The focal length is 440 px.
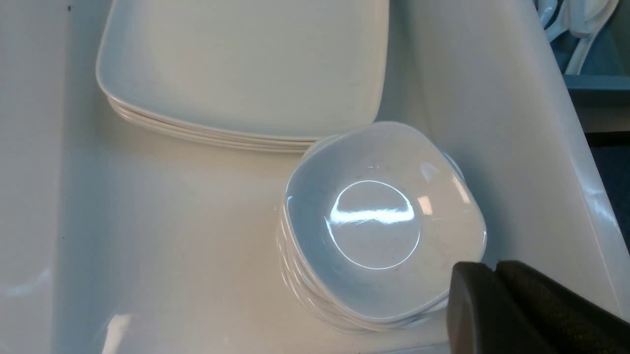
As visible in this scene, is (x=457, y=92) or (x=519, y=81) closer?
(x=519, y=81)

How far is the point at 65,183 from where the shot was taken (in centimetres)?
36.7

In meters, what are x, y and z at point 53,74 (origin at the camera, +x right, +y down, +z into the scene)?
(-0.229, -0.094, 0.390)

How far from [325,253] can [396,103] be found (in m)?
0.204

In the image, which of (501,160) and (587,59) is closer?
(501,160)

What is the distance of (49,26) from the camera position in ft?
1.315

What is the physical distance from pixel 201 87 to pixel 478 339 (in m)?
0.329

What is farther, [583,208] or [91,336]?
[91,336]

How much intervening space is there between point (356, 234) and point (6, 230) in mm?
260

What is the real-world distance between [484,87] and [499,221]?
0.347ft

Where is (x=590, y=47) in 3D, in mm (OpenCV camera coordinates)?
(307, -152, 501)

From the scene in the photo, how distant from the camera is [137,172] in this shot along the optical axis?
0.381 metres

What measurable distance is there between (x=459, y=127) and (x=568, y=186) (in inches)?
4.75

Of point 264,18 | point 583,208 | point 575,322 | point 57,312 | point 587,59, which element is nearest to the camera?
point 575,322

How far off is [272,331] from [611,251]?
23.6 centimetres

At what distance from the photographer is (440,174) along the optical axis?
0.310 m

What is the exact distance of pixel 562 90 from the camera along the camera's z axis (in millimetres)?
299

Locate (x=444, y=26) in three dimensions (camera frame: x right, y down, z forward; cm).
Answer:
(11.4, -13.9, 39.8)

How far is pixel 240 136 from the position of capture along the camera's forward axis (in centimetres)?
36.1

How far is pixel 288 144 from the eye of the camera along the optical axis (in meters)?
0.368

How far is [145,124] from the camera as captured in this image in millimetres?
367

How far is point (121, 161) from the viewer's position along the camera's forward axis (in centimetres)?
38.3

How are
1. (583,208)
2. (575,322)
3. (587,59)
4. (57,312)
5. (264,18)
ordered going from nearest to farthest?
(575,322), (583,208), (57,312), (264,18), (587,59)
